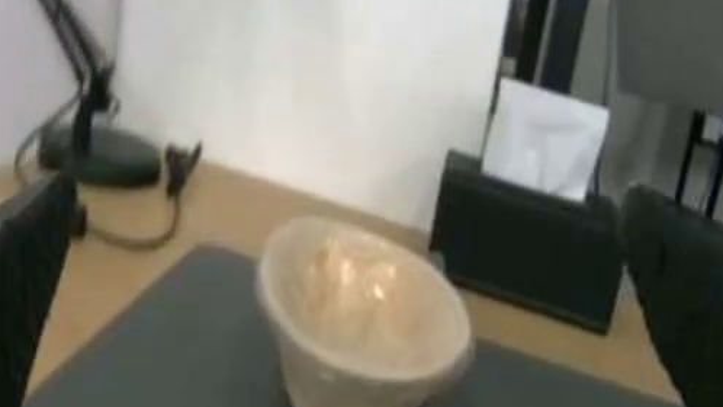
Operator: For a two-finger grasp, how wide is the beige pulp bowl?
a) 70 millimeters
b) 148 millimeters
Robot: b
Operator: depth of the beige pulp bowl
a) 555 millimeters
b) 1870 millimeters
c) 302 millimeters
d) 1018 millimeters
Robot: a
